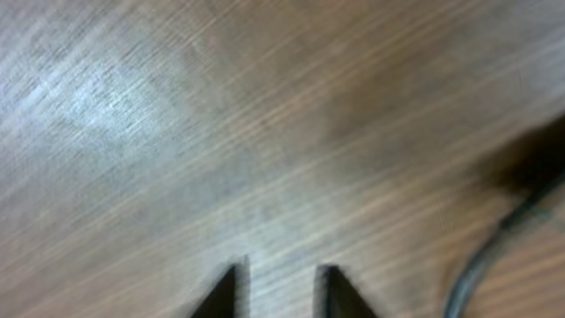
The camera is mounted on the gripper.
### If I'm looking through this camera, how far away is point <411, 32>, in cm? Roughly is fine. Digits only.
10

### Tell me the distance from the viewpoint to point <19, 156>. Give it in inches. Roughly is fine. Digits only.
5

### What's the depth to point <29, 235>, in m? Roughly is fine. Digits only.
0.16

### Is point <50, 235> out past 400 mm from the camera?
no

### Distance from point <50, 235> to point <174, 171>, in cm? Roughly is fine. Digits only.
7

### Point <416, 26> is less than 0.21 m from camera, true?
yes

